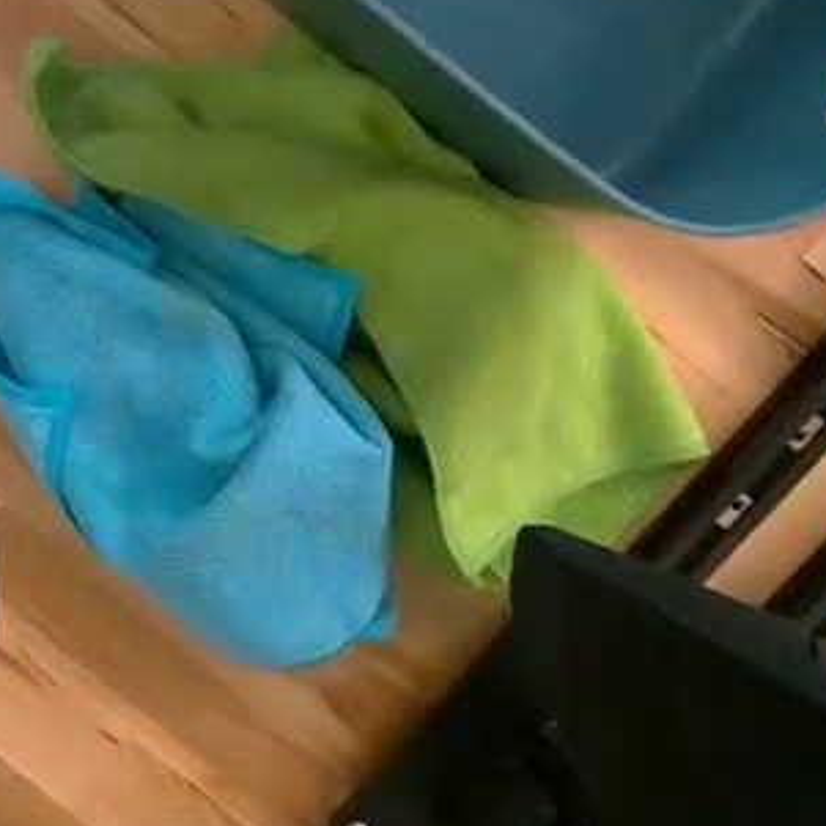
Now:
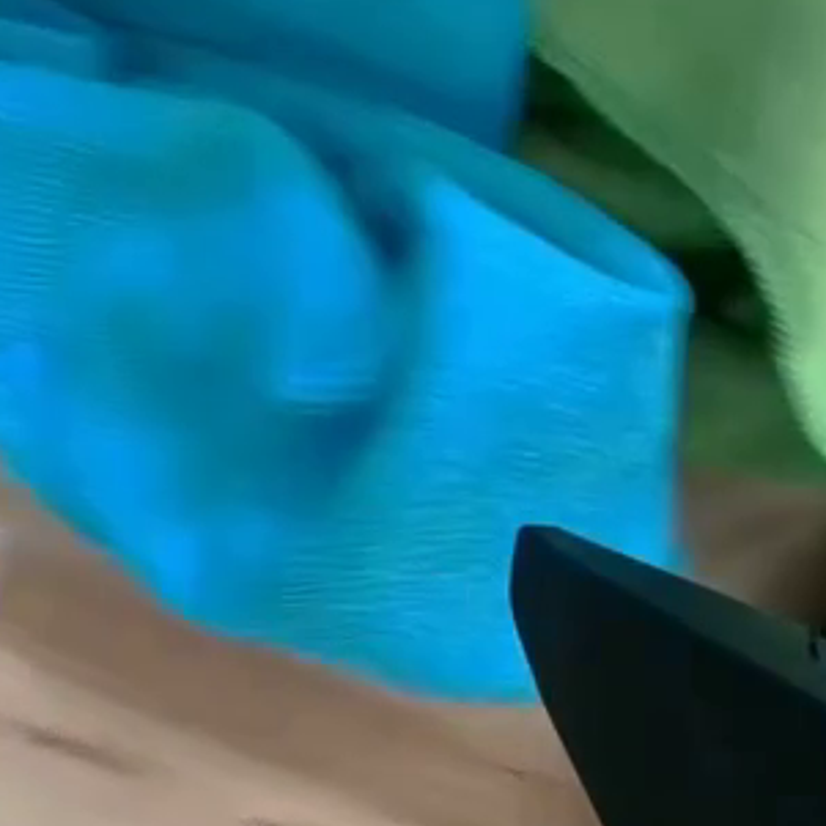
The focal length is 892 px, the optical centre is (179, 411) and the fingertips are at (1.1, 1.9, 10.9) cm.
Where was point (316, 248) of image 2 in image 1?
[229, 382]
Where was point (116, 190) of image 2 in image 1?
[136, 326]
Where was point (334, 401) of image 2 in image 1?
[216, 460]
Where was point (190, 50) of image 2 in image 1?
[195, 269]
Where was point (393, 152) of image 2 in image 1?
[279, 347]
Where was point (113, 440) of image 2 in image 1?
[93, 453]
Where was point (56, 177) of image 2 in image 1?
[106, 310]
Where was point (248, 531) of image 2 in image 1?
[153, 521]
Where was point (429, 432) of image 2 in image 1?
[260, 489]
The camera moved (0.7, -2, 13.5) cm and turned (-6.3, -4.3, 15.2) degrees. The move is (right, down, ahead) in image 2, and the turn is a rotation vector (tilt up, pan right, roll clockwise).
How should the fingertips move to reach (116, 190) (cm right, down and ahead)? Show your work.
Same point in image 1: (136, 326)
Lens distortion: small
Without the rotation = (136, 326) rotated by (6.3, 4.3, -15.2) degrees = (168, 233)
Shift in x = 168 - 116 = 52 px
Pixels from centre = 168 - 179 = -11 px
Depth = (focal length * move right - pixels from centre * move ahead) / shift = (892 * 0.7 - (-11) * 13.5) / 52 = (624.4 - (-148.5)) / 52 = 772.9 / 52 = 14.9 cm
Right of the camera = (x - centre x) * depth / focal length = (116 - 179) * 14.9 / 892 = -1.1 cm
Down from the camera = (y - centre y) * depth / focal length = (190 - 411) * 14.9 / 892 = -3.7 cm
From the fingertips = (right, down, depth) - fingertips = (-1.1, -3.7, 14.9) - (1.1, 1.9, 10.9) = (-2.2, -5.6, 4.0) cm
Between the fingers? no
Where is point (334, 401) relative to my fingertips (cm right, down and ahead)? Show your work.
Same point in image 1: (216, 460)
Lens distortion: small
Without the rotation = (216, 460) rotated by (6.3, 4.3, -15.2) degrees = (281, 343)
Shift in y = 343 - 401 = -58 px
Pixels from centre = 343 - 411 = -68 px
Depth = (focal length * move down - pixels from centre * move ahead) / shift = (892 * (-2) - (-68) * 13.5) / (-58) = (-1784 - (-918)) / (-58) = -866 / (-58) = 14.9 cm
Right of the camera = (x - centre x) * depth / focal length = (334 - 179) * 14.9 / 892 = 2.6 cm
Down from the camera = (y - centre y) * depth / focal length = (401 - 411) * 14.9 / 892 = -0.2 cm
From the fingertips = (right, down, depth) - fingertips = (2.6, -0.2, 14.9) - (1.1, 1.9, 10.9) = (1.5, -2.1, 4.0) cm
Between the fingers? no
